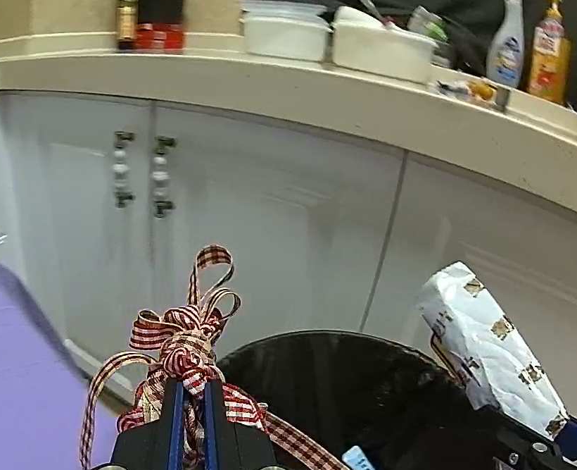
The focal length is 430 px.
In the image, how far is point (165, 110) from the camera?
1.816ft

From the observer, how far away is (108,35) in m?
0.946

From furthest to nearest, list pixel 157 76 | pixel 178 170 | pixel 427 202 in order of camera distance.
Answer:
pixel 178 170 → pixel 157 76 → pixel 427 202

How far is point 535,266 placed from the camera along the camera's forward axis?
16.04 inches

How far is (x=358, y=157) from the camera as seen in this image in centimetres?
47.0

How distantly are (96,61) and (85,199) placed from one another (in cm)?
24.6

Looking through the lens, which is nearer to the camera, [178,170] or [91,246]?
[178,170]

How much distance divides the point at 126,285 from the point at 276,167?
1.195ft

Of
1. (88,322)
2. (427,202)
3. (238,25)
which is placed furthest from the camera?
(238,25)

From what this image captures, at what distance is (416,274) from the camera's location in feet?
1.583

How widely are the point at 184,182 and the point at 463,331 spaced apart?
1.504ft

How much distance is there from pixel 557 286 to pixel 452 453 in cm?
20.3

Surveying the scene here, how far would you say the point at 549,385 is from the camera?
0.169 m

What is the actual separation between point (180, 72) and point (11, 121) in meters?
0.460

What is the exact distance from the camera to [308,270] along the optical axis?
1.790ft

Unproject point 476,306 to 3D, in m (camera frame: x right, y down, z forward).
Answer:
(0.099, 0.034, 0.210)

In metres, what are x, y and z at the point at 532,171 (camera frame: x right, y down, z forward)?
(0.233, -0.064, 0.362)

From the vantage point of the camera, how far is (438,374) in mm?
397

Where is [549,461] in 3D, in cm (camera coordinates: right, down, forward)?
(10.6, 7.9, 12.8)

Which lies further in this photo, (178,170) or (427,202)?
(178,170)

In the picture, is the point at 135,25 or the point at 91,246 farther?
the point at 135,25

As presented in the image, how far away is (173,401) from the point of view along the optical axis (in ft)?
0.329

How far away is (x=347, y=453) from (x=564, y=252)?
318mm
